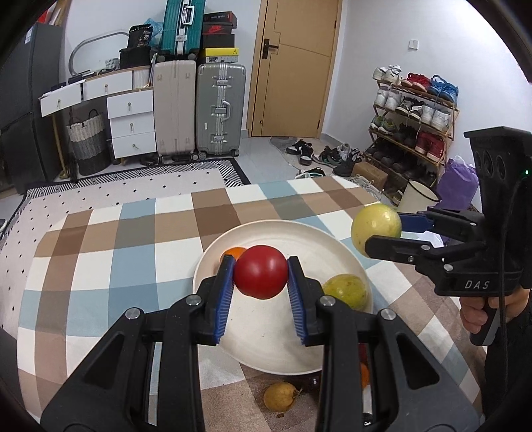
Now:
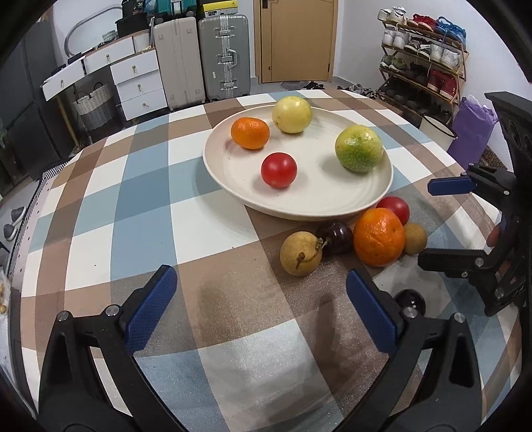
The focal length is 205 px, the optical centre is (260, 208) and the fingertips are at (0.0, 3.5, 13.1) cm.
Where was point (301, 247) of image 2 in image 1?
[281, 399]
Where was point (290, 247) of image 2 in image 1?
[272, 398]
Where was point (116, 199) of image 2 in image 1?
[107, 311]
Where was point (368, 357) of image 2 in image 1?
out of view
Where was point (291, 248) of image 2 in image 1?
[273, 398]
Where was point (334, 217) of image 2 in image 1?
[310, 373]
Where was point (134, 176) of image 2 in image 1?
[122, 285]
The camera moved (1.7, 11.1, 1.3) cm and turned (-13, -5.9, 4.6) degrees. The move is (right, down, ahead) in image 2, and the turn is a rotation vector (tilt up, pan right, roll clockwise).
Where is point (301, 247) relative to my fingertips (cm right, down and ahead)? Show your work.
In image 1: (281, 399)
Lens distortion: too large to triangulate
Depth ≈ 14.5 cm
Right of the camera = (x - centre x) × depth / focal length = (301 - 260) × 14.5 / 205 = 2.9 cm
Down from the camera = (y - centre y) × depth / focal length = (247 - 208) × 14.5 / 205 = 2.8 cm
Offset = (right, down, depth) - fingertips = (2.9, 2.8, 14.5) - (0.0, 3.5, 13.1) = (2.9, -0.7, 1.4) cm
Is that point where the fingertips would close? no
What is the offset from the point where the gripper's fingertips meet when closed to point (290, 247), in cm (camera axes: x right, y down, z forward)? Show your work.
In image 1: (272, 398)
Lens distortion: too large to triangulate
Depth ≈ 14.9 cm
Right of the camera = (x - centre x) × depth / focal length = (290 - 260) × 14.9 / 205 = 2.2 cm
Down from the camera = (y - centre y) × depth / focal length = (247 - 208) × 14.9 / 205 = 2.8 cm
Offset = (right, down, depth) - fingertips = (2.2, 2.8, 14.9) - (0.0, 3.5, 13.1) = (2.2, -0.7, 1.8) cm
Is that point where the fingertips would close? no
